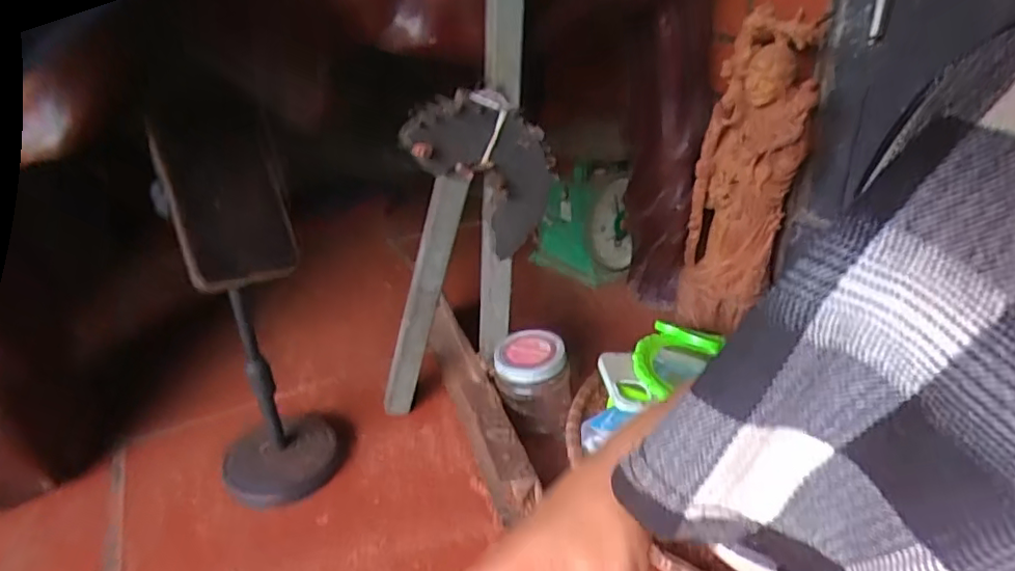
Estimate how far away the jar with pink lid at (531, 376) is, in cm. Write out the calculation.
Edges: (533, 329), (533, 433)
Real size ≈ 10.7 cm
Size in pixels = 433 - 329 = 104 px
Focal length ≈ 630 px
Distance = focal length × real size / size in pixels = 630 × 10.7 / 104 = 64.8 cm
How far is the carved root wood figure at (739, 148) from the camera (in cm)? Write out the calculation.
Edges: (801, 12), (717, 332)
Real size ≈ 36.5 cm
Size in pixels = √((801 - 717)² + (332 - 12)²) = 331 px
Distance = focal length × real size / size in pixels = 630 × 36.5 / 331 = 69.5 cm
